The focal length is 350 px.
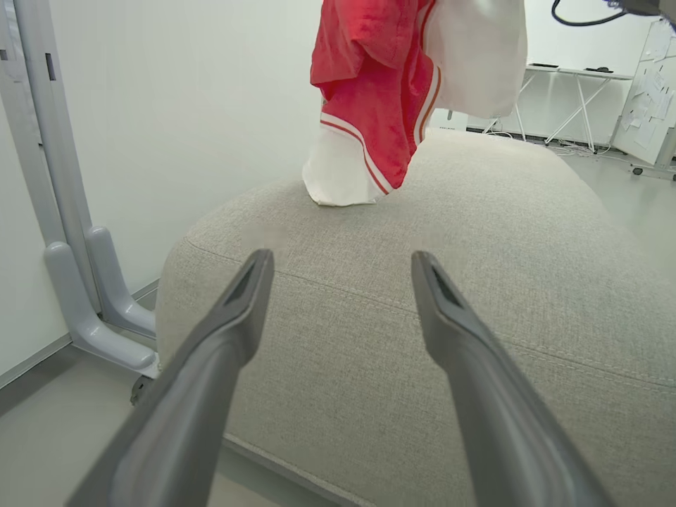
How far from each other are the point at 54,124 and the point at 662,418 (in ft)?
2.407

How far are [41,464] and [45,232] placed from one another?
31.8 cm

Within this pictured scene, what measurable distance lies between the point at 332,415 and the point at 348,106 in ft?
0.946

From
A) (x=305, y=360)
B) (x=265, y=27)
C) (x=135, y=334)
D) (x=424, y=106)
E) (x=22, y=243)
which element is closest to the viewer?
(x=305, y=360)

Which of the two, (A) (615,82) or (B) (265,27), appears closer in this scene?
(B) (265,27)

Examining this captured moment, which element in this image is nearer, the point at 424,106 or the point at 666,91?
the point at 424,106

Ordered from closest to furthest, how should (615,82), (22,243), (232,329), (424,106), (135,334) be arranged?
(232,329)
(424,106)
(22,243)
(135,334)
(615,82)

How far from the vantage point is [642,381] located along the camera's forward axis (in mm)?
239

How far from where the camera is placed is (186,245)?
0.364 m

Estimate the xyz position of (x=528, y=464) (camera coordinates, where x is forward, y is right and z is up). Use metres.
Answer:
(0.055, 0.030, -0.033)

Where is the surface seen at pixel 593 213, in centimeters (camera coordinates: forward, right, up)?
(45.4, 34.0, 5.4)

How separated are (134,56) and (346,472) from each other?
678 millimetres

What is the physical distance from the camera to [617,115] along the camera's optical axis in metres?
2.917

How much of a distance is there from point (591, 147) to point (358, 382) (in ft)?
12.378

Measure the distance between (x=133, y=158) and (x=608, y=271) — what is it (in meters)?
0.699

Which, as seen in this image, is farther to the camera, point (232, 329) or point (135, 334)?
point (135, 334)

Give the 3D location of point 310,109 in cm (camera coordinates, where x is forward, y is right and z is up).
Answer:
(121.9, -9.5, 51.6)

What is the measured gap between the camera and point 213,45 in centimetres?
71.0

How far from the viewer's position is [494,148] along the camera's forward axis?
75.5cm

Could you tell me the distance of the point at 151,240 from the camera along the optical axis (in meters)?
0.683

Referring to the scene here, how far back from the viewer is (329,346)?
289mm

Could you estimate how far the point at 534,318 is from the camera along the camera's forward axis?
0.268 metres

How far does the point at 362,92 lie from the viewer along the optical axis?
1.077ft
